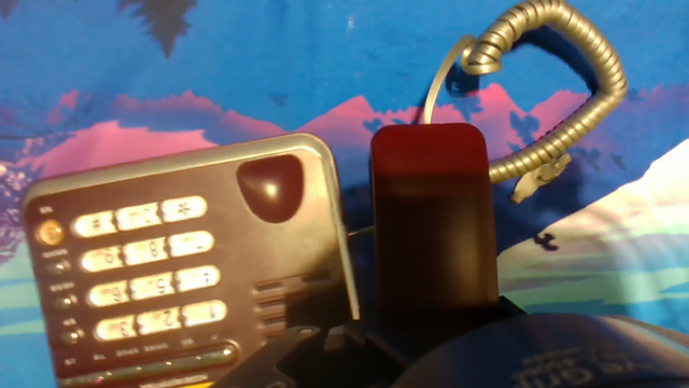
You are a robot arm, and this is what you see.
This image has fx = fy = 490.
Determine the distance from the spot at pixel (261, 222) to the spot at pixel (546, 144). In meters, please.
0.160 meters
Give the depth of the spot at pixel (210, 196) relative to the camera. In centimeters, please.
25.3 centimeters
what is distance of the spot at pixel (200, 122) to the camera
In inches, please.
10.8 inches
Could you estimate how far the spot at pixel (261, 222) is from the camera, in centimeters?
25.3 centimeters
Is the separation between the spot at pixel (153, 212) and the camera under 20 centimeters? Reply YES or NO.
NO
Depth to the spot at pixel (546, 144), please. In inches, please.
10.6 inches
